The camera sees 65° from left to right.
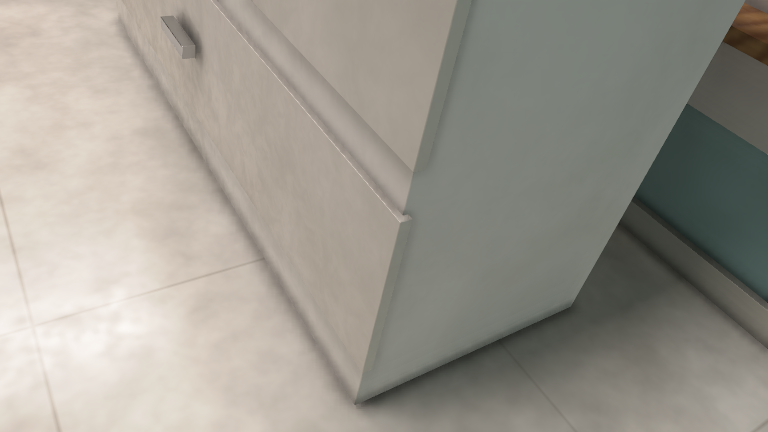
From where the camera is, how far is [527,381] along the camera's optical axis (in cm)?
119.6

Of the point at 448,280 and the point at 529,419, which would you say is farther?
the point at 529,419

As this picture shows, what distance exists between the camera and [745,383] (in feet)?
4.231

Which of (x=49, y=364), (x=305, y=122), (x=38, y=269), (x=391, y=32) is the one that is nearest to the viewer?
(x=391, y=32)

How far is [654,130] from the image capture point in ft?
3.369

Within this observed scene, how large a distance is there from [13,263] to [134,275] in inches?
9.08

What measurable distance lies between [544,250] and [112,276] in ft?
2.776

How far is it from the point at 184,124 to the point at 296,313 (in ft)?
2.274

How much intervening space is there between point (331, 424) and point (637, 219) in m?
0.990

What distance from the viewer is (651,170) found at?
154.7 cm

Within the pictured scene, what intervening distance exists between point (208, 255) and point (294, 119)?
0.460 meters

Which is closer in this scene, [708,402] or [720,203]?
[708,402]

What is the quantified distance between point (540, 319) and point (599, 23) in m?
0.735

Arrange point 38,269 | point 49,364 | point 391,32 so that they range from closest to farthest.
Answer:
point 391,32 → point 49,364 → point 38,269

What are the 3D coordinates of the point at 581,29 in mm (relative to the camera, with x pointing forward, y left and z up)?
(743, -242, 229)

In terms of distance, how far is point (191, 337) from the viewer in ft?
3.739

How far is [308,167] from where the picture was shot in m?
0.985

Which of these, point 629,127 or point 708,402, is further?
point 708,402

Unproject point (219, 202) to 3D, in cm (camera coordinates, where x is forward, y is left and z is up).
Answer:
(143.2, 38.9, 3.2)

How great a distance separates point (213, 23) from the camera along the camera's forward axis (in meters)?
1.204

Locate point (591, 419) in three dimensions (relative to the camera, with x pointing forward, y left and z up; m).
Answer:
(1.155, -0.396, -0.388)

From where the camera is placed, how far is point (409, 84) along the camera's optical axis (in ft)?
2.273

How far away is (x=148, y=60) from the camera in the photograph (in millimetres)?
1794
